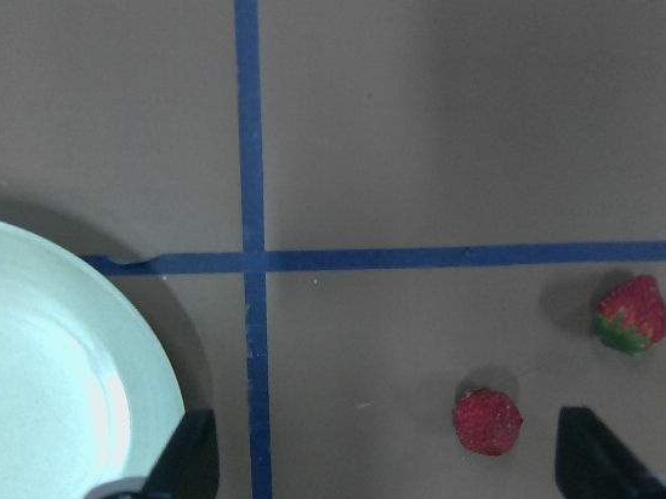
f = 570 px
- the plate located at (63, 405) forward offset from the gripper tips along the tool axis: 8.6cm
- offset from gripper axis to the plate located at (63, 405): left: 13.9cm; down: 3.2cm
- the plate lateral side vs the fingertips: left
